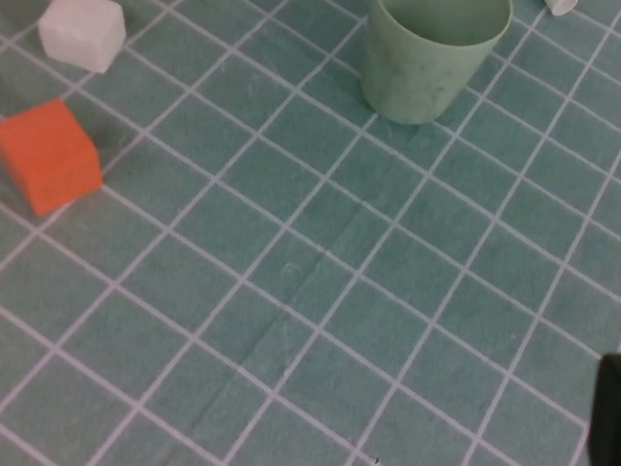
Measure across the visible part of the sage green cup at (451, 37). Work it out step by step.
Physical size ≈ 7.1 cm
Edge pixels: (368, 27), (497, 43)
Size in the image = √((497 - 368)² + (43 - 27)²) = 130 px
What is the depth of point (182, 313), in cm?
35.6
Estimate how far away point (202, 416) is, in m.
0.335
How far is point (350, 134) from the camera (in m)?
0.434
